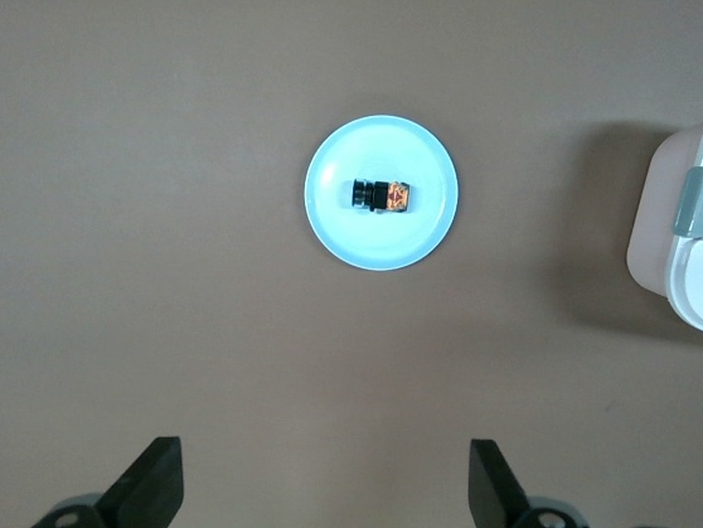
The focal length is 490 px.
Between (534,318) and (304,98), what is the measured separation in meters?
0.402

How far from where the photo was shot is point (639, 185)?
23.55 inches

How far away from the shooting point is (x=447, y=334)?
0.633 metres

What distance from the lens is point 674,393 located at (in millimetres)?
629

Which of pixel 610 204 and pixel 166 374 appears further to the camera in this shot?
pixel 166 374

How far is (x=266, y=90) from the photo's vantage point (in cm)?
60.6

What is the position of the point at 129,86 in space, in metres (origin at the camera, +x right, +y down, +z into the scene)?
(-0.276, -0.220, 0.613)

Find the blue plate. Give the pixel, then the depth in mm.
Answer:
(381,248), 616 mm

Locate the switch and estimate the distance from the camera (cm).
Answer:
(381, 195), 58.7 cm

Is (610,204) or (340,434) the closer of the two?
(610,204)

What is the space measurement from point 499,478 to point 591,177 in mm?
566

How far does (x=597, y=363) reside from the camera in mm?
629

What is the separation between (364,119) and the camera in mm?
591

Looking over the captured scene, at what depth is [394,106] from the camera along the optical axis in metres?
0.602

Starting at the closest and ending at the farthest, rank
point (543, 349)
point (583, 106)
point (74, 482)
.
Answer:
point (583, 106)
point (543, 349)
point (74, 482)

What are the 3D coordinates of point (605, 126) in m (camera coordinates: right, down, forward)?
(0.309, -0.167, 0.592)

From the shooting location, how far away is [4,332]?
659 mm

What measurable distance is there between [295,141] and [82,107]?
27.1cm

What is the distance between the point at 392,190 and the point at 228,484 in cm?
46.2
